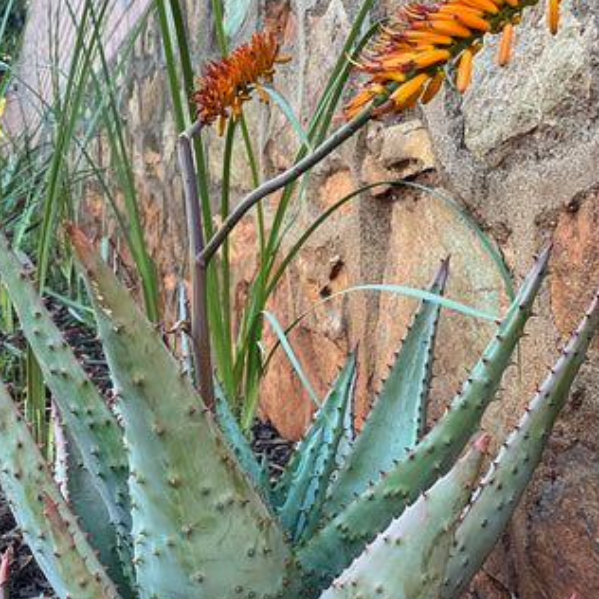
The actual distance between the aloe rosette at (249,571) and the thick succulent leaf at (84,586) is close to 13 centimeters.
